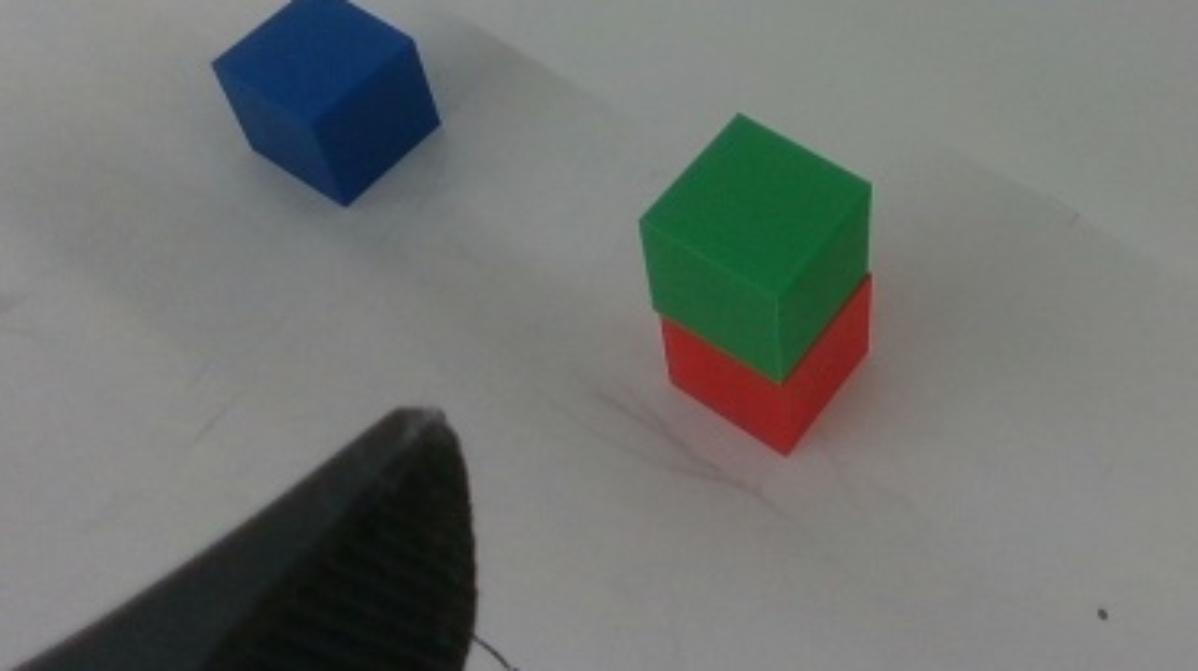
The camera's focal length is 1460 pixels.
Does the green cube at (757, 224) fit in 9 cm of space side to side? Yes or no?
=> Yes.
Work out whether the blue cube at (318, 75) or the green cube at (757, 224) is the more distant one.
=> The blue cube.
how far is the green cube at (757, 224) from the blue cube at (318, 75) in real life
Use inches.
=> 7.4 in.
